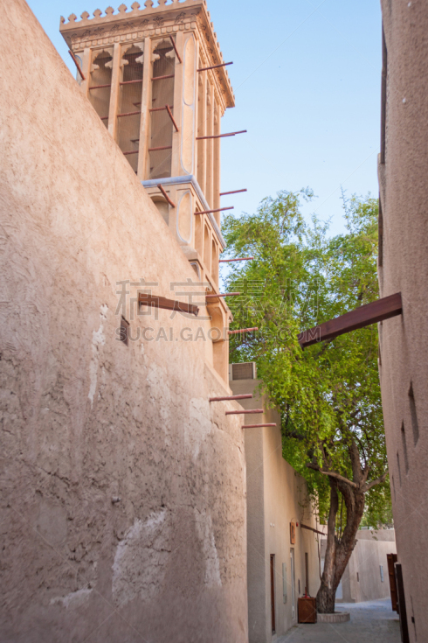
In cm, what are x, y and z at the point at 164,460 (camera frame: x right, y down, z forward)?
(-50, 140, 562)

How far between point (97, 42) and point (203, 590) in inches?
490

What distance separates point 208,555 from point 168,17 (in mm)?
11976

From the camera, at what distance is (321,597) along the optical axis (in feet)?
52.6

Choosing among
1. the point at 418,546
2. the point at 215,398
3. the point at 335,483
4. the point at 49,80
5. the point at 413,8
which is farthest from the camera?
the point at 335,483

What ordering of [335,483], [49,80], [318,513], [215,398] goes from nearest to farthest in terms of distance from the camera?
[49,80] < [215,398] < [335,483] < [318,513]

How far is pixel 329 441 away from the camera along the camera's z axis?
50.2 ft

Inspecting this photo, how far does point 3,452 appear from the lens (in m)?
3.13

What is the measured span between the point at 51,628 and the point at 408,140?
3708 millimetres

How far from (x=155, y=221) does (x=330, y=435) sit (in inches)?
411

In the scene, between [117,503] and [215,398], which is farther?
[215,398]

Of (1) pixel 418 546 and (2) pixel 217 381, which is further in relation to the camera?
(2) pixel 217 381

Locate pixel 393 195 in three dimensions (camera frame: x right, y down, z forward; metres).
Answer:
(1.52, -1.07, 4.68)

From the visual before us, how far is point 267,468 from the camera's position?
12440 millimetres

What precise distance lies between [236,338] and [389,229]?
13.5 metres

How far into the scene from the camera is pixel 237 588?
8283mm

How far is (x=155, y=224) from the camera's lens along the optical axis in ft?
20.3

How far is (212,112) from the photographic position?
14.2m

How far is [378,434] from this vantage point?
15.9 m

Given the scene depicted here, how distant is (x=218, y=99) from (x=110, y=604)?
44.7ft

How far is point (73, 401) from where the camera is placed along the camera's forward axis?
12.9 feet

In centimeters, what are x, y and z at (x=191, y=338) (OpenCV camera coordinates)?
(-29, 22, 715)

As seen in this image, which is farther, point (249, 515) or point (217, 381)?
point (249, 515)
